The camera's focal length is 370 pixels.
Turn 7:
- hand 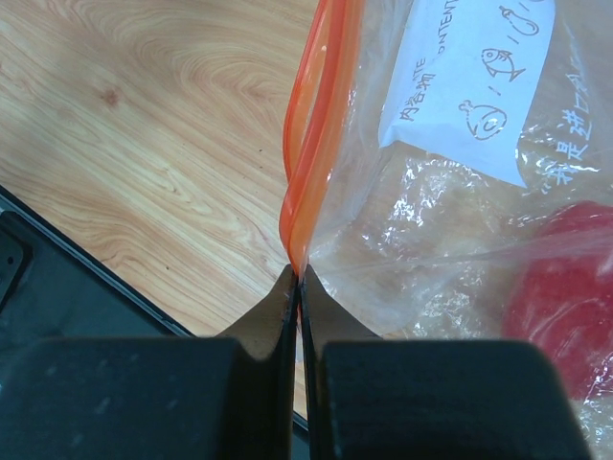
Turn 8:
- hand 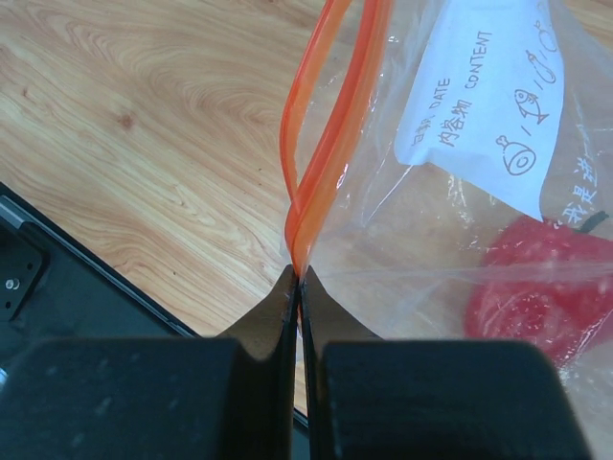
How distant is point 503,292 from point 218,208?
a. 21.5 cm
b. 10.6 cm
a
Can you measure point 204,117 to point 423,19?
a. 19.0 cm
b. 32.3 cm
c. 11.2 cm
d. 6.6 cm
a
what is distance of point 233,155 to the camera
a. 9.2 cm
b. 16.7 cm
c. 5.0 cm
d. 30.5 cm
d
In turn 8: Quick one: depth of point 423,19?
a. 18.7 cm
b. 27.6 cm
b
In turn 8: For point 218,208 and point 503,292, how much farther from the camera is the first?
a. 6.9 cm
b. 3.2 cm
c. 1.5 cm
a
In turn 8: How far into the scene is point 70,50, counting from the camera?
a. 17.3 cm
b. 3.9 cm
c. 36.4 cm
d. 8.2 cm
c
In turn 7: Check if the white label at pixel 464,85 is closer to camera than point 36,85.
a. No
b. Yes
b
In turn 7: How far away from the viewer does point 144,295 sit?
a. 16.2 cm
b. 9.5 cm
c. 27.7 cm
c
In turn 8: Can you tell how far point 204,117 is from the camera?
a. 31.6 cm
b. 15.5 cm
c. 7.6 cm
a
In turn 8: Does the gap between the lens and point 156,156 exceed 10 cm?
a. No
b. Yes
b
